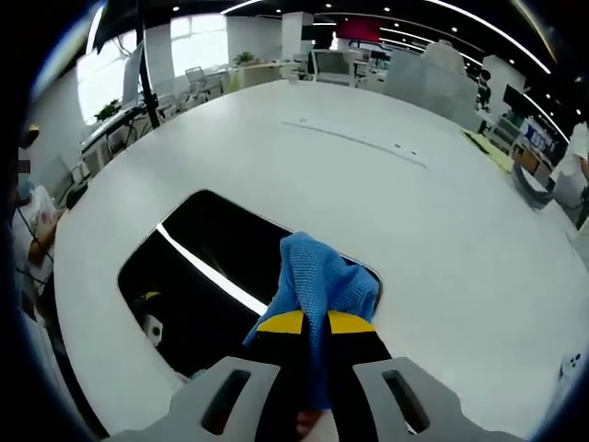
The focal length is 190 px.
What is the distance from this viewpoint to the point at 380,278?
0.147 metres

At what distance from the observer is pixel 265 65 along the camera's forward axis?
2.593m

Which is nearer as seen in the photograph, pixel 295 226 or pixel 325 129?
pixel 295 226

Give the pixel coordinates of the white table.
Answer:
[442,212]

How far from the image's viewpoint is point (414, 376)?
4.4 centimetres

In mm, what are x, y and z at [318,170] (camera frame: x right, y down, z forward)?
(16, -71, 244)

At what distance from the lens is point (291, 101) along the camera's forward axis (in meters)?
0.480

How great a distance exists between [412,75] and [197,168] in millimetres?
951

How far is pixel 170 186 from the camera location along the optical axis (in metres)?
0.227

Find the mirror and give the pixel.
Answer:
[198, 276]

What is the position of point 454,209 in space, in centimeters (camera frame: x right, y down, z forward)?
(20.3, -2.2, 20.9)

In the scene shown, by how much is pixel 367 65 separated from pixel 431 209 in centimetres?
277.1

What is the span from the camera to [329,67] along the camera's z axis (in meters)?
1.534

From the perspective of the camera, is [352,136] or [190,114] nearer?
[352,136]

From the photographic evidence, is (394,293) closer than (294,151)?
Yes

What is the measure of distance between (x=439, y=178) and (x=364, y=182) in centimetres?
14.6

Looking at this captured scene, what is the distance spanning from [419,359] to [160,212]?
0.309m

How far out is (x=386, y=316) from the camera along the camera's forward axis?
0.426ft

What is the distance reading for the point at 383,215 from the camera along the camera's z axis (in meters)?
0.196
